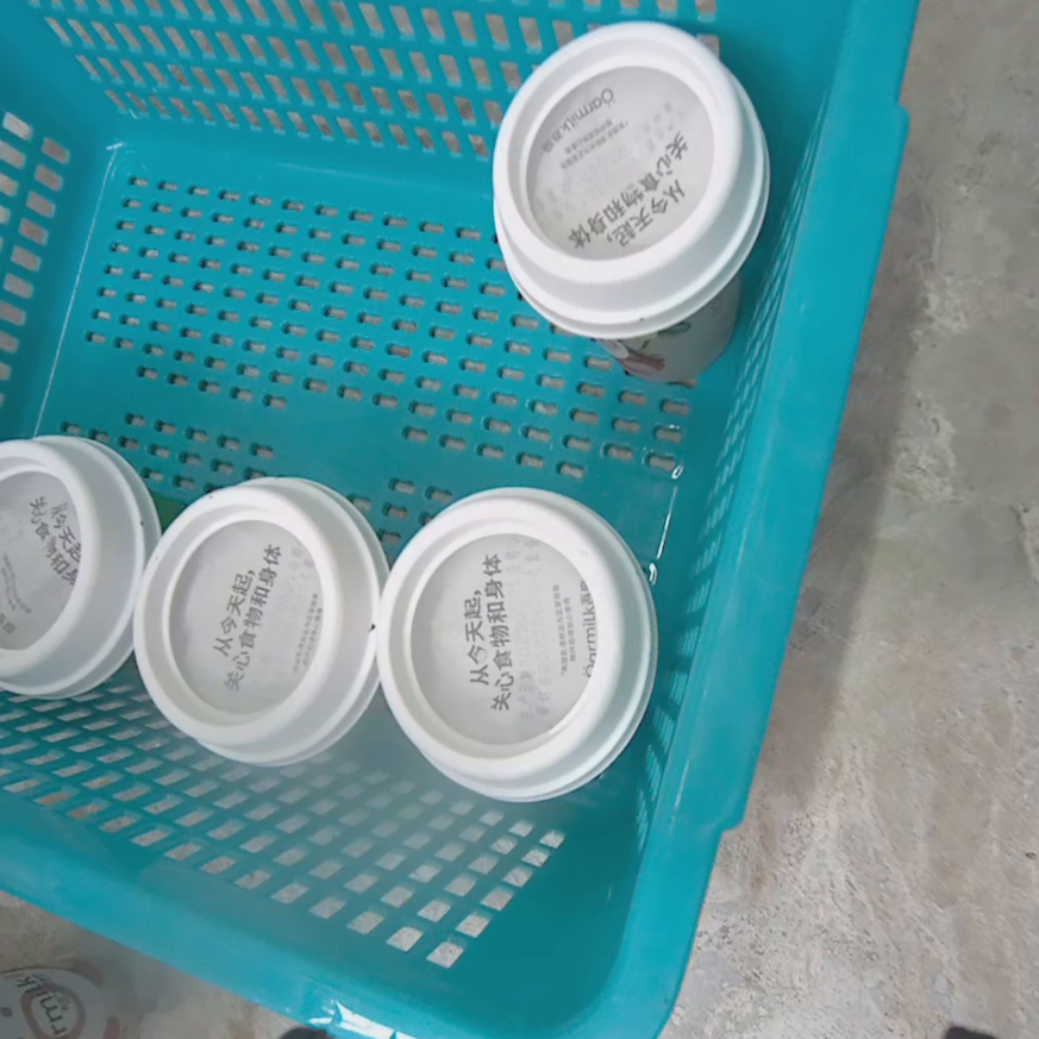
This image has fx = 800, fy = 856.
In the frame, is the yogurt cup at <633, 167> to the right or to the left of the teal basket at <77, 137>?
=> right
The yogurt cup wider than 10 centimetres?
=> no
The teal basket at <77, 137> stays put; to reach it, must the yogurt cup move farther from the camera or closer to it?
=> farther
